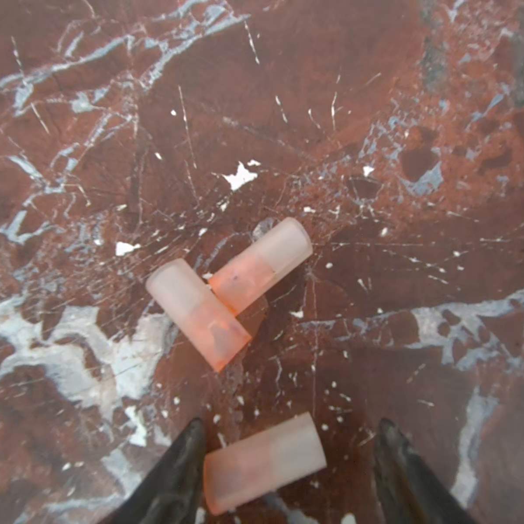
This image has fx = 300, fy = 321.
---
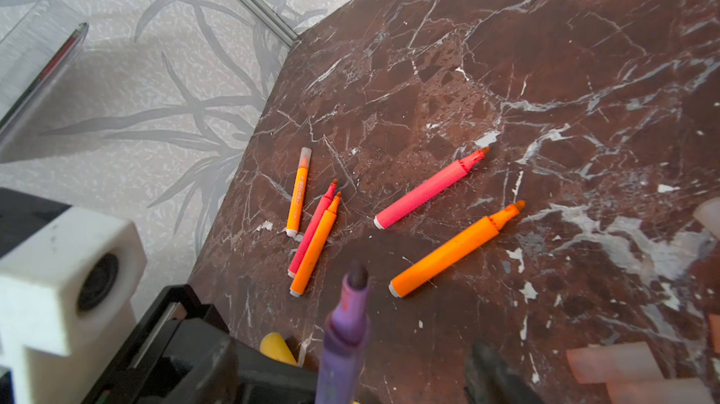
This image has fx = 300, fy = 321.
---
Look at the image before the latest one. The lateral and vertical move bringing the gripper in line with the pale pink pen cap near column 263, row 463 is 0.6 centimeters to the left and 0.9 centimeters down.
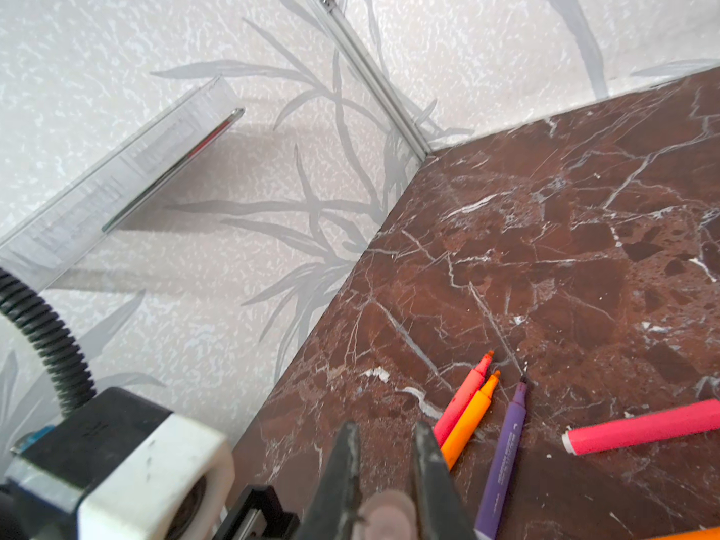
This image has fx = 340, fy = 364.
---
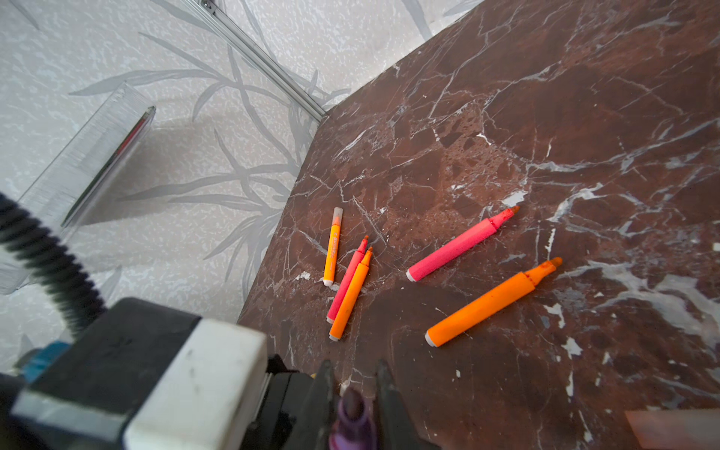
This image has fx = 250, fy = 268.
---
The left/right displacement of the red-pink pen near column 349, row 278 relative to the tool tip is 0.1 centimeters to the right.
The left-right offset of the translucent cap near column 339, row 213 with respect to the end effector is 1.5 centimeters to the left.
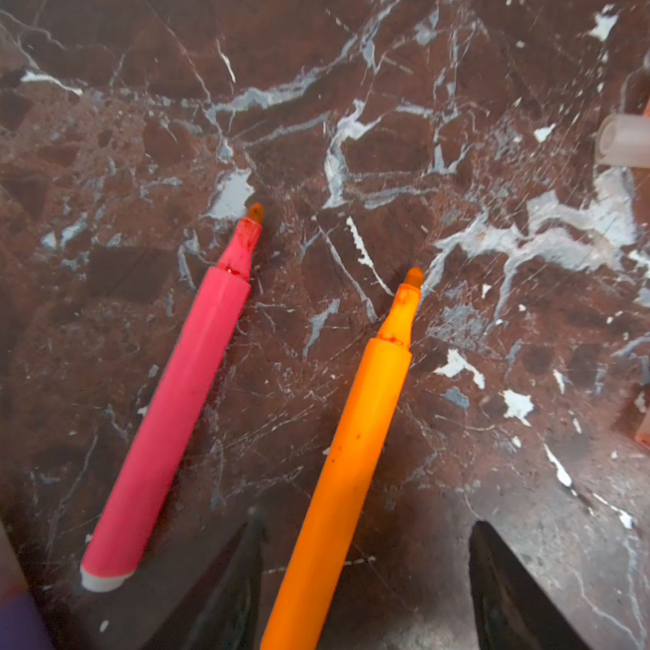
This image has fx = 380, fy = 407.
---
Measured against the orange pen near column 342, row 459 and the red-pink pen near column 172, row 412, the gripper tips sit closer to the orange pen.
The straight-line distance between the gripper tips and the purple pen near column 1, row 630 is 11.6 centimeters.
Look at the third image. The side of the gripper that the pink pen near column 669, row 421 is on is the right.
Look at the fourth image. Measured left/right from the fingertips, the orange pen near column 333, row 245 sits 2.3 centimeters to the left.
